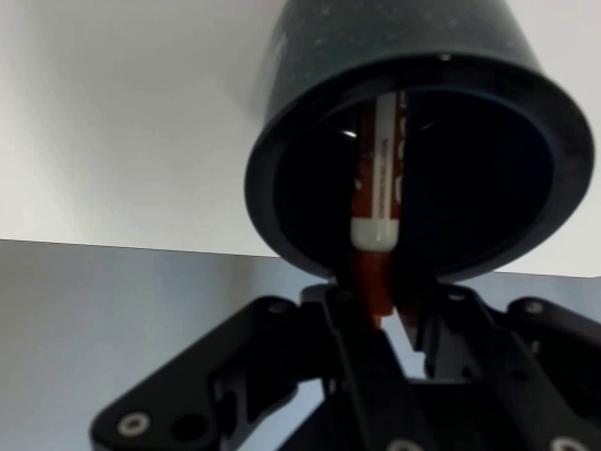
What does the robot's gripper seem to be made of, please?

It seems to be made of black plastic with metal screws.

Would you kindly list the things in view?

A dark cup, a red-and-white marker, a black gripper and a white surface.

How far off is the sharpie at column 378, row 175 from whoever took this picture? (Unit: mm) No need to be exact. Digits only.

153

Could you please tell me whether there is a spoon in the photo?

No, there isn't.

